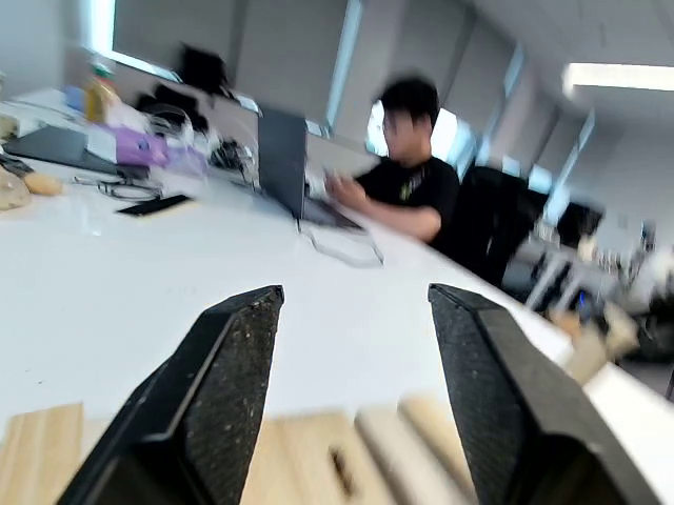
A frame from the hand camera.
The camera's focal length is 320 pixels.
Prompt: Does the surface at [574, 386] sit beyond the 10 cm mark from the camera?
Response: Nope.

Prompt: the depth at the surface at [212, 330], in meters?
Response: 0.066 m or so.

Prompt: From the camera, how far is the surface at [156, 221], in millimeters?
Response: Looks like 538 mm.

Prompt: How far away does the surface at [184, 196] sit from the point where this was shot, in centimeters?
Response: Approximately 70.8 cm.

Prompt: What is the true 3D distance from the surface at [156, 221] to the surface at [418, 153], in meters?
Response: ~0.818 m

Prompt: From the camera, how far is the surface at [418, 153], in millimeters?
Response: Looks like 1052 mm.

